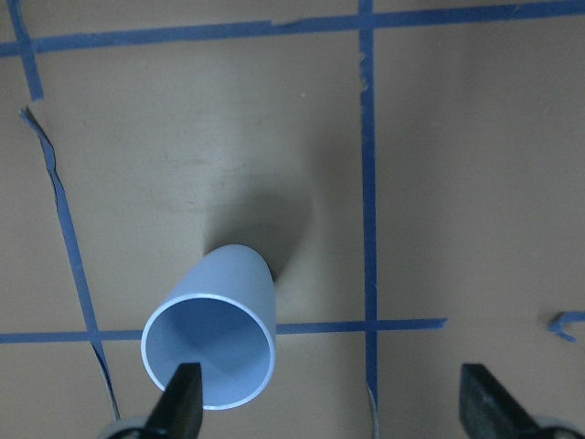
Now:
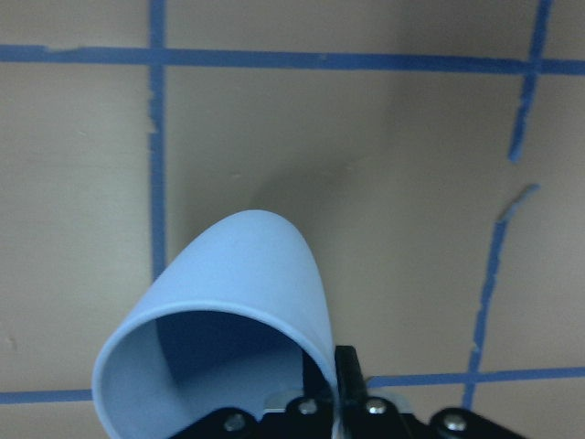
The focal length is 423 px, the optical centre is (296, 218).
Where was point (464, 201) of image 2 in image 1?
out of view
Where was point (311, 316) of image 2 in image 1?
moved
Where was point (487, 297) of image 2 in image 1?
out of view
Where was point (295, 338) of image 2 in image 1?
moved
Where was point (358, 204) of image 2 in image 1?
out of view
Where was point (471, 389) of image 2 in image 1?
out of view
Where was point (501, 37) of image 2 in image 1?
out of view
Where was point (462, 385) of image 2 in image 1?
out of view
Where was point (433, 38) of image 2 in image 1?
out of view
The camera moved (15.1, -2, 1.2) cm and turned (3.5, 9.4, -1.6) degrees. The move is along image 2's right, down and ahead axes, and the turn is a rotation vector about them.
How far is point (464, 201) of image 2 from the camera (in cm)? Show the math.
Same point in image 1: out of view, so can't triangulate
Estimated depth ≈ 29.9 cm
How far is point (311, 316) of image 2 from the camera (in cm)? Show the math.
Same point in image 1: it moved, so can't triangulate
Estimated depth ≈ 14.2 cm
